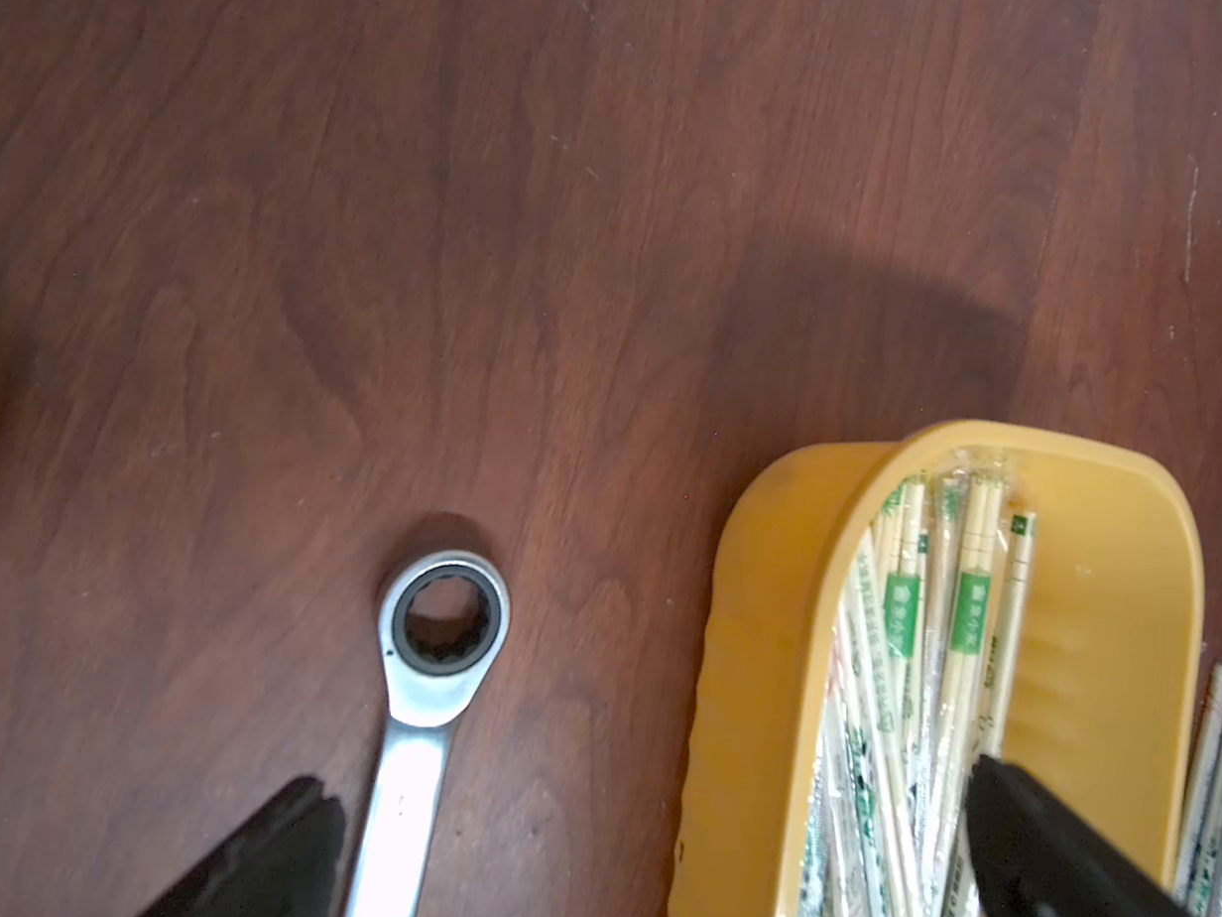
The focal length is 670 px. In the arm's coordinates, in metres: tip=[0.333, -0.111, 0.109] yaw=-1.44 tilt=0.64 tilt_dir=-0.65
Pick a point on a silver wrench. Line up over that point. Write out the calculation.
Silver wrench: at (428, 682)
Where the gripper would land: (513, 605)
Error right in the picture ≈ -0.021 m
Error up in the picture ≈ -0.014 m
Picture right, in the arm's axes = (cos(yaw), sin(yaw)) = (cos(-1.44), sin(-1.44)) = (0.130, -0.991)
Picture up, in the arm's axes = (-sin(yaw), cos(yaw)) = (0.991, 0.130)
Move = error right × picture right + error up × picture up = -0.021 × (0.130, -0.991) + (-0.014) × (0.991, 0.130) = (-0.017, 0.019) m
Target = tip + move = (0.333, -0.111) + (-0.017, 0.019) = (0.316, -0.092) m
Length of the move = √((-0.017)² + 0.019²) = 0.025 m
Lined up before moving (within 0.02 m)? 0.025 ≥ 0.02, so no
